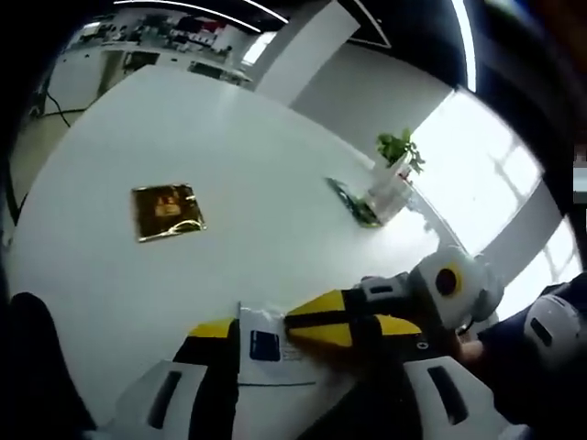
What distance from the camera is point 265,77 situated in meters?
2.068

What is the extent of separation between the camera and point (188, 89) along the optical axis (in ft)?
1.256

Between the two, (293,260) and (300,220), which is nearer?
(293,260)

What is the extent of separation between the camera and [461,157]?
5.702ft

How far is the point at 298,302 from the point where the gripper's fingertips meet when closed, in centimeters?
4.5

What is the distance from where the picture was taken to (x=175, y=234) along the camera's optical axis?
135 millimetres

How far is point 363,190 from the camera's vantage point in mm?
607

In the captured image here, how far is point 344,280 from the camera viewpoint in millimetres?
229

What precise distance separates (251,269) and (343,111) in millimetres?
3327

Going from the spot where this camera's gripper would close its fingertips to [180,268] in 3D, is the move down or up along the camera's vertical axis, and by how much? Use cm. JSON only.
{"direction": "up", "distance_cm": 2.3}

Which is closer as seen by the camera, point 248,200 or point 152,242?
point 152,242

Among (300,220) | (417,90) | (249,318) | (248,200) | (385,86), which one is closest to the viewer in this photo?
(249,318)

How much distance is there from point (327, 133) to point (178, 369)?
1.386 meters

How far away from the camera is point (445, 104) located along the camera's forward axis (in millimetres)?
1703

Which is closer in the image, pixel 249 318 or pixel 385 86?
pixel 249 318

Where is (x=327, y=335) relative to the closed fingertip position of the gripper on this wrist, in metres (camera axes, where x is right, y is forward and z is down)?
(0.022, 0.008, 0.029)

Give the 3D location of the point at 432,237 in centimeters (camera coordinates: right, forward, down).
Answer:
(87.9, 110.6, 4.5)

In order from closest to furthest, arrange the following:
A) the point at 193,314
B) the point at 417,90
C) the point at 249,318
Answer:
the point at 193,314
the point at 249,318
the point at 417,90

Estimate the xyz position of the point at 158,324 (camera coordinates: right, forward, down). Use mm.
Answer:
(-89, 85, 58)

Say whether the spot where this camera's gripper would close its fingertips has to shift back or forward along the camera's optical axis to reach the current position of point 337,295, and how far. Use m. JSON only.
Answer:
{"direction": "forward", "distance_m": 0.035}

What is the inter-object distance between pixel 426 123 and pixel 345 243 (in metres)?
2.775

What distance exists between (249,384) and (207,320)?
0.169ft

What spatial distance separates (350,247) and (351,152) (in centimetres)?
107.9

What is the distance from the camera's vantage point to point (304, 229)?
25.1 cm

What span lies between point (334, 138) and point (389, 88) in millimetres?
2154

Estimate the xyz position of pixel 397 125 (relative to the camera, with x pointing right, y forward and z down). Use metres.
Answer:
(1.352, 2.229, -1.509)

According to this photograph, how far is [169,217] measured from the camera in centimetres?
13.9
